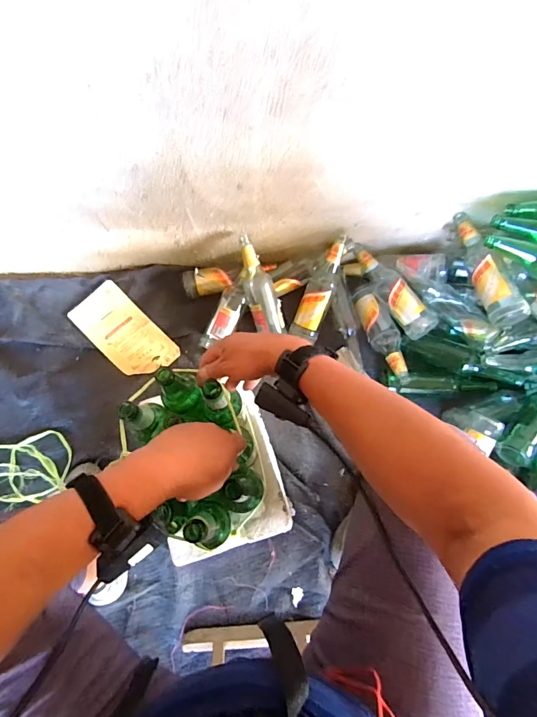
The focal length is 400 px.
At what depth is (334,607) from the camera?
455 mm

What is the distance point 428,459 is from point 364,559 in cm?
16.2

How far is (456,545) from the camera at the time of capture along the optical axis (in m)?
0.317

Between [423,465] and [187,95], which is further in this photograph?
[187,95]

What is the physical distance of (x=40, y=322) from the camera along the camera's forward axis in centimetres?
96.7

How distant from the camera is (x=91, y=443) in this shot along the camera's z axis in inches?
34.27

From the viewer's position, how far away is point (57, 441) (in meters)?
0.873

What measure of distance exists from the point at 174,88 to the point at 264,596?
2.977ft

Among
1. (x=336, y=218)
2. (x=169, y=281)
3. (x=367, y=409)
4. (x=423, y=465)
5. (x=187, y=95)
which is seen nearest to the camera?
(x=423, y=465)

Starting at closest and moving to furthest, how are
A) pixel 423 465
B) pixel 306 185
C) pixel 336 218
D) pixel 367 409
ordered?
1. pixel 423 465
2. pixel 367 409
3. pixel 306 185
4. pixel 336 218

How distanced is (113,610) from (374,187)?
3.262ft

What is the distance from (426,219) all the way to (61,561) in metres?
0.930

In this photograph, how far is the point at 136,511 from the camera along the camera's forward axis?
35.3cm

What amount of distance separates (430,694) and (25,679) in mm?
363

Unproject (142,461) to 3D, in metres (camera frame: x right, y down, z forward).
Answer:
(-0.118, 0.096, 0.371)

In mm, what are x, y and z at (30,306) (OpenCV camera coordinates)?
(-585, -129, 970)

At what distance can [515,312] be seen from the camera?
2.598ft

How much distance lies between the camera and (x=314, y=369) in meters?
0.437

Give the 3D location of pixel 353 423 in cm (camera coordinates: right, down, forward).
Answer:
(8.1, 6.3, 39.0)

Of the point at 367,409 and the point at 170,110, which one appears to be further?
the point at 170,110

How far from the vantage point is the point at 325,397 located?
1.370 feet

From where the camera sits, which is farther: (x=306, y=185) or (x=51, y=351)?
(x=51, y=351)

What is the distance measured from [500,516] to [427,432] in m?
0.078
